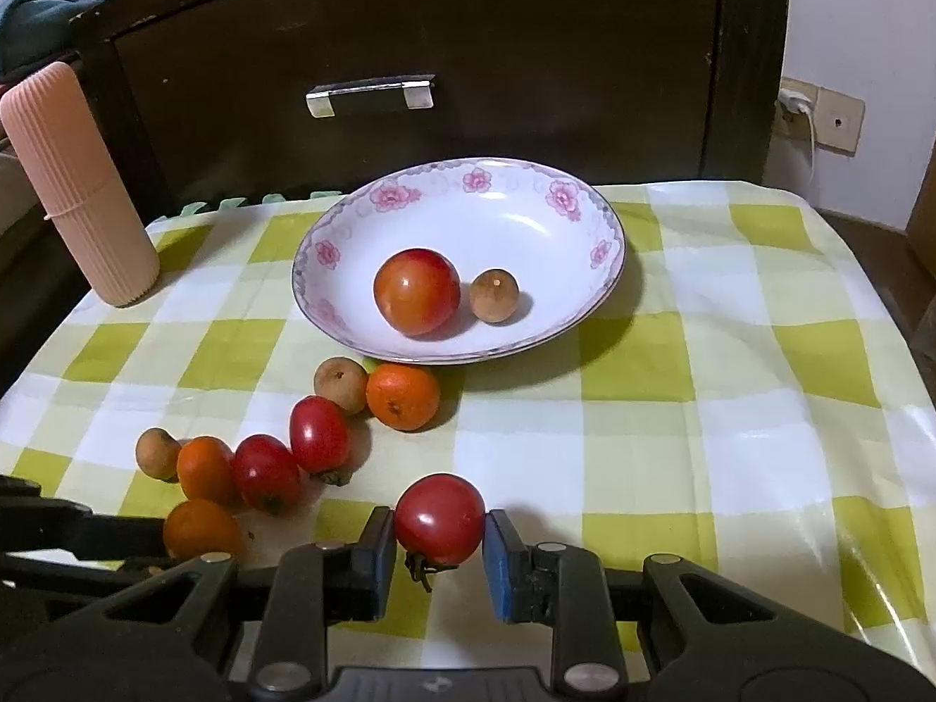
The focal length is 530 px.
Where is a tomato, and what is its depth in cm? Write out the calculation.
Pixel: (439, 518)
Edges: (405, 491), (478, 547)
Span in pixels = √((478 - 405)² + (547 - 491)²) = 92 px
Real span ≈ 2.6 cm
Distance = focal length × real span / span in pixels = 530 × 2.6 / 92 = 15.0 cm
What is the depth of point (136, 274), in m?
0.337
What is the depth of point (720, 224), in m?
0.296
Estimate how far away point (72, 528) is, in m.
0.161
